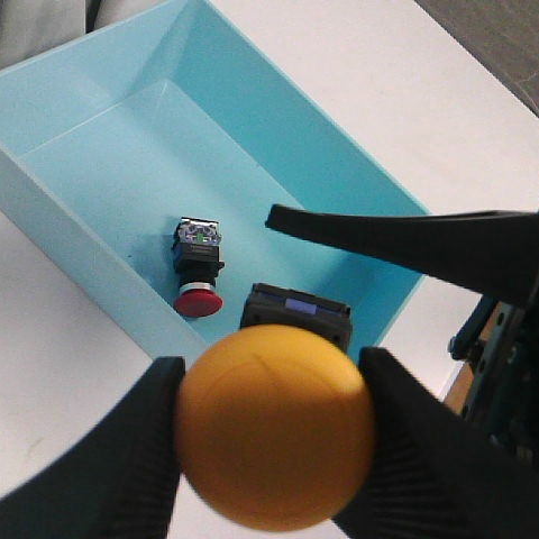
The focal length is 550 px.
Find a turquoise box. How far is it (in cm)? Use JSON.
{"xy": [74, 168], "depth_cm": 47.2}
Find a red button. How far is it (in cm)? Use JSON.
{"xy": [199, 294], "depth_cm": 43.0}
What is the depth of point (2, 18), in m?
0.427
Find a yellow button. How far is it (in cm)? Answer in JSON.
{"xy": [276, 427], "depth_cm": 9.7}
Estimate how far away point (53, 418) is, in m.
0.385
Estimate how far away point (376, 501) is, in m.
0.099
